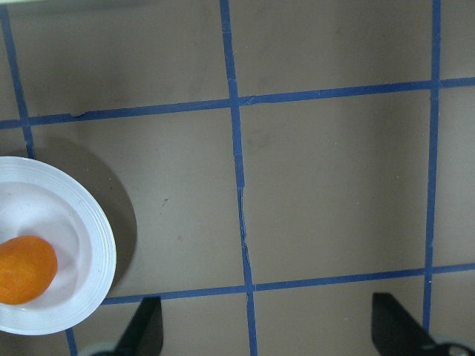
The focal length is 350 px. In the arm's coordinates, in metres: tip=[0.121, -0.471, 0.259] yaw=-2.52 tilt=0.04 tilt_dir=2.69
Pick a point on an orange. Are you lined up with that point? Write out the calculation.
Orange: at (28, 262)
Spot straight below the gripper: (244, 192)
Gap right in the picture ~ -0.239 m
Gap up in the picture ~ -0.061 m
Picture right, in the arm's axes = (cos(yaw), sin(yaw)) = (cos(-2.52), sin(-2.52)) = (-0.813, -0.582)
Picture up, in the arm's axes = (-sin(yaw), cos(yaw)) = (0.582, -0.813)
Move = gap right * picture right + gap up * picture up = -0.239 * (-0.813, -0.582) + (-0.061) * (0.582, -0.813) = (0.159, 0.189) m
Goal = tip + move = (0.121, -0.471) + (0.159, 0.189) = (0.280, -0.282) m
Distance to move = sqrt(0.159**2 + 0.189**2) = 0.247 m
Lined up (within 0.02 m)? 0.247 >= 0.02, so no
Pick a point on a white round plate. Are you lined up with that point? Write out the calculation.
White round plate: at (45, 204)
Spot straight below the gripper: (244, 192)
Gap right in the picture ~ -0.241 m
Gap up in the picture ~ -0.006 m
Picture right, in the arm's axes = (cos(yaw), sin(yaw)) = (cos(-2.52), sin(-2.52)) = (-0.813, -0.582)
Picture up, in the arm's axes = (-sin(yaw), cos(yaw)) = (0.582, -0.813)
Move = gap right * picture right + gap up * picture up = -0.241 * (-0.813, -0.582) + (-0.006) * (0.582, -0.813) = (0.192, 0.145) m
Goal = tip + move = (0.121, -0.471) + (0.192, 0.145) = (0.313, -0.326) m
Distance to move = sqrt(0.192**2 + 0.145**2) = 0.241 m
Lined up (within 0.02 m)? 0.241 >= 0.02, so no
